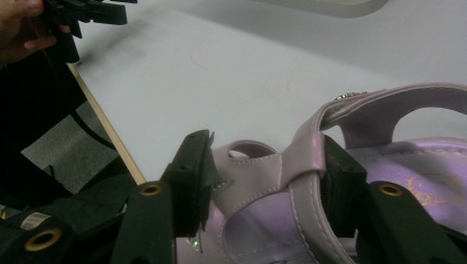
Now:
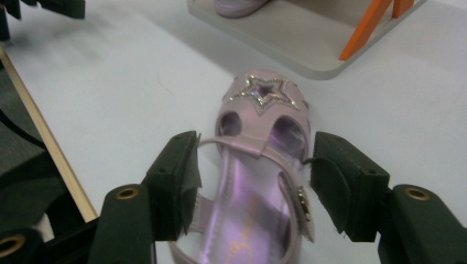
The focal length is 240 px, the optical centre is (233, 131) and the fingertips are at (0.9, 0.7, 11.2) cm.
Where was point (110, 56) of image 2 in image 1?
[152, 51]
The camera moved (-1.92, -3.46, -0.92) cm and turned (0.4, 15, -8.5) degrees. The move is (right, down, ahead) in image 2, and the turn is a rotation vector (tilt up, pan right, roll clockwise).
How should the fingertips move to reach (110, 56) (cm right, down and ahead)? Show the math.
Match in image 1: (152, 51)
Lens distortion: small
With the camera's turn undone = (152, 51) rotated by (-0.4, -15, 8.5) degrees = (89, 25)
Disparity in y = 25 - 56 = -31 px
Pixels from centre = 25 - 131 = -106 px
Depth = (focal length · move down - pixels from centre · move ahead) / disparity = (240 · (-3.46) - (-106) · (-0.92)) / (-31) = (-830.4 - 97.52) / (-31) = -927.92 / (-31) = 29.9 cm
Right of the camera ≈ -15.4 cm
Down from the camera ≈ -9.5 cm
From the fingertips = (right, down, depth) - fingertips = (-15.4, -9.5, 29.9) - (0.9, 0.7, 11.2) = (-16.3, -10.2, 18.7) cm
Would the fingertips close on that exact spot? no
